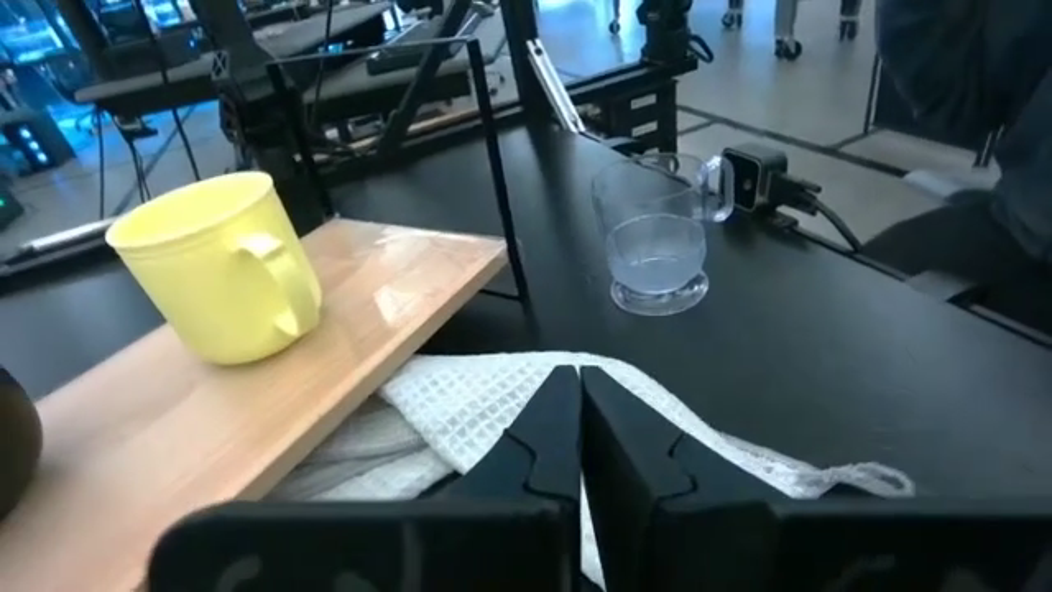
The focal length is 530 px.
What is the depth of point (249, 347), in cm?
29.7
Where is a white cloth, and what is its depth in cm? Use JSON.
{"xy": [467, 405], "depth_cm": 28.2}
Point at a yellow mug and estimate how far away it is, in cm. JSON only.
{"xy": [222, 263], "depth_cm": 26.8}
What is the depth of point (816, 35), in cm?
384.2
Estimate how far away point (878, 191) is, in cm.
197.1
